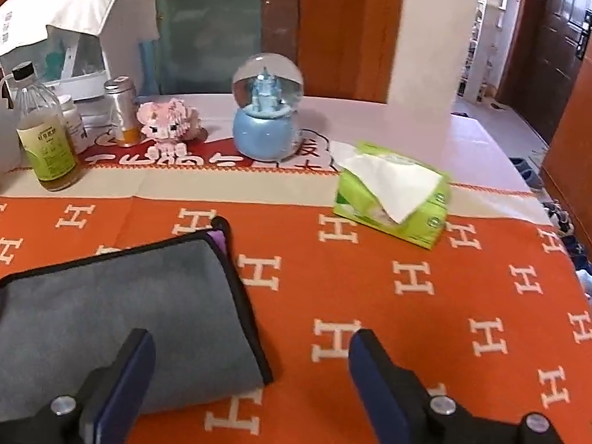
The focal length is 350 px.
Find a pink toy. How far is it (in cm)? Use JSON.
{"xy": [171, 124], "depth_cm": 49.5}
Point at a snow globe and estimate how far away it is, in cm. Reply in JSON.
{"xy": [267, 92], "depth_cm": 45.5}
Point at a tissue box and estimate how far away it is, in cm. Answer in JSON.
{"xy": [354, 202], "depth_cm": 39.8}
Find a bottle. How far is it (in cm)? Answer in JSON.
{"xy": [43, 134], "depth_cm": 40.8}
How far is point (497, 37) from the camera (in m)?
2.017
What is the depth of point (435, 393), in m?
0.278
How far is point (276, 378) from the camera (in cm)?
30.0
